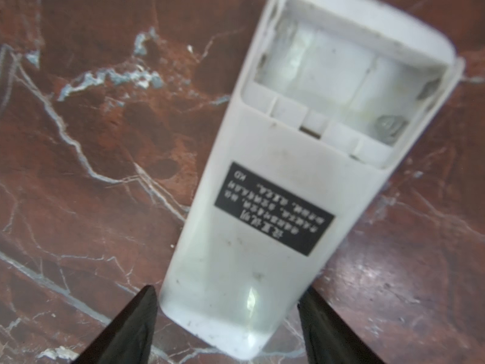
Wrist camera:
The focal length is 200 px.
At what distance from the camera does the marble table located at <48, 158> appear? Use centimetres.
10.2 centimetres
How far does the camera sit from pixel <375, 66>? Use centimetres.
6.6 centimetres
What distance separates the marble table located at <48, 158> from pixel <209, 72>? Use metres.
0.098 metres
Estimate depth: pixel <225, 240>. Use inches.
3.0 inches
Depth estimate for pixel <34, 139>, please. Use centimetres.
10.0 centimetres
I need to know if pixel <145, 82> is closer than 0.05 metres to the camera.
nope
